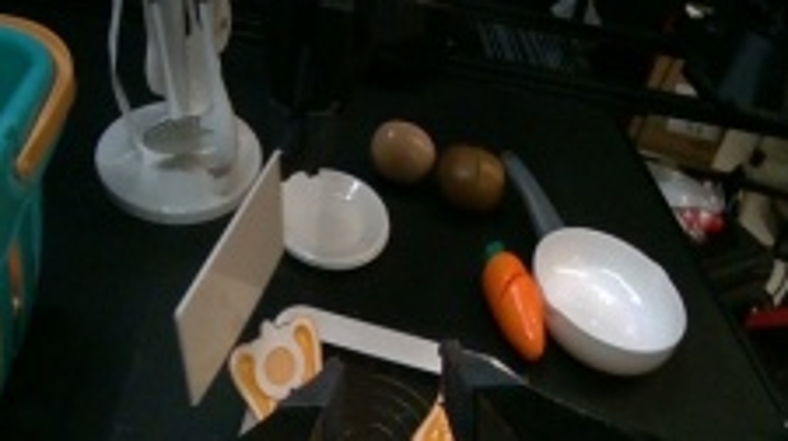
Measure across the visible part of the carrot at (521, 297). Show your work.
Real size ≈ 3.4 cm
Opposite edges: (496, 310), (537, 290)
Size in the image = √((537 - 496)² + (310 - 290)²) = 46 px
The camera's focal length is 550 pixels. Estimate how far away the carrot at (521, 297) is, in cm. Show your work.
Distance = focal length · real size / size in the image = 550 · 3.4 / 46 = 40.7 cm
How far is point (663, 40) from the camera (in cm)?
76.9
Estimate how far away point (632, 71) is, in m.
0.79
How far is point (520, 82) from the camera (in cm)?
72.8
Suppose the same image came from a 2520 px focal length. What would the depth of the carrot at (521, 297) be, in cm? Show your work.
Distance = focal length · real size / size in the image = 2520 · 3.4 / 46 = 186.3 cm
